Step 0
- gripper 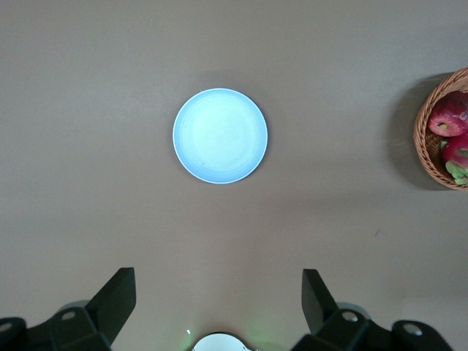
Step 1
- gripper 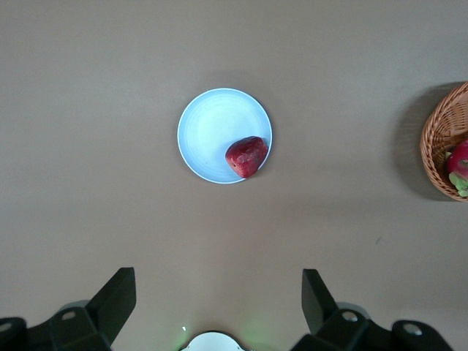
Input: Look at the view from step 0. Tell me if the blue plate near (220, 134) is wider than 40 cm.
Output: Nope.
